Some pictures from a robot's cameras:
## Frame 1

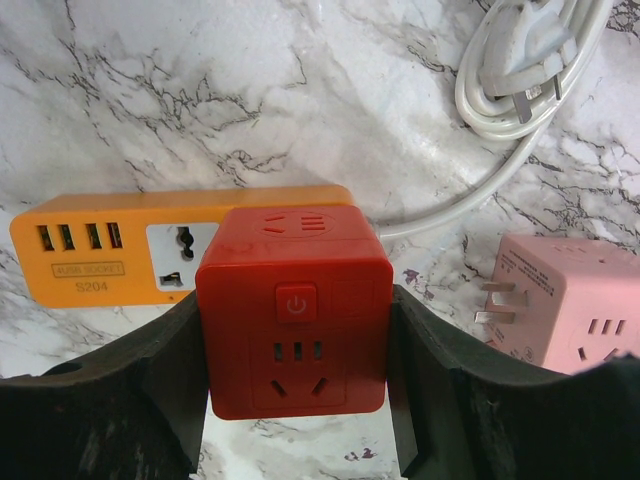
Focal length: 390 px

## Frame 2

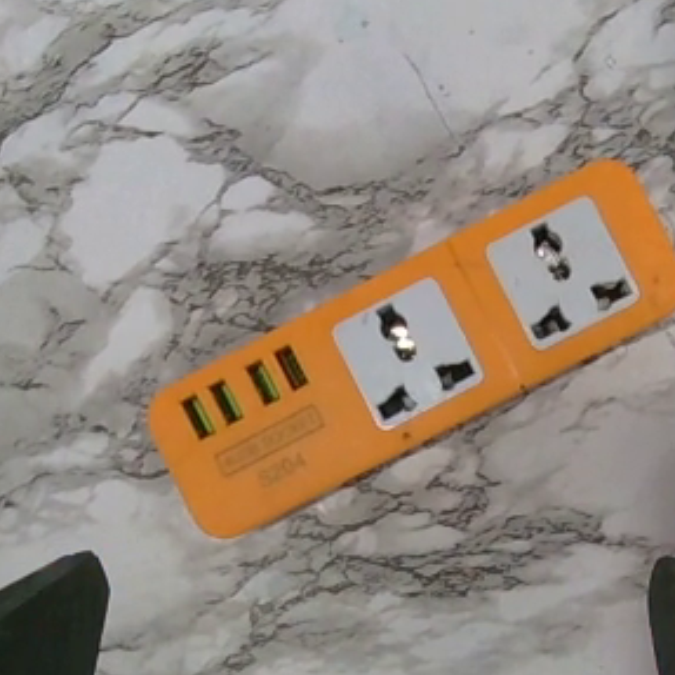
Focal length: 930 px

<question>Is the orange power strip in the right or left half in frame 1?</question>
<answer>left</answer>
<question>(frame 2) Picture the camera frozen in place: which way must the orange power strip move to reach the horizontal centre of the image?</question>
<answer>left</answer>
